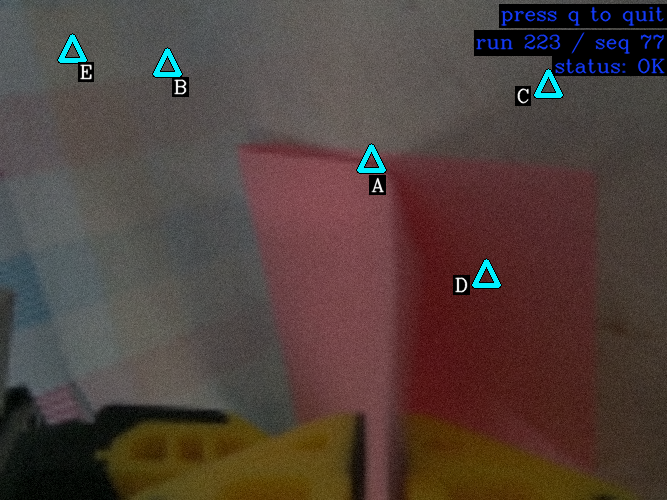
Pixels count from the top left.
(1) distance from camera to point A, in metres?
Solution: ~0.107m.
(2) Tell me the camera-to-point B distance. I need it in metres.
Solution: ~0.168m.
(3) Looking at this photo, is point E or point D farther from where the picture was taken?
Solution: Point E.
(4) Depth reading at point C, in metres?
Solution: ~0.072m.
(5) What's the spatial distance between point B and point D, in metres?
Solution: ~0.123m.
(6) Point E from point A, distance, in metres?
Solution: ~0.194m.
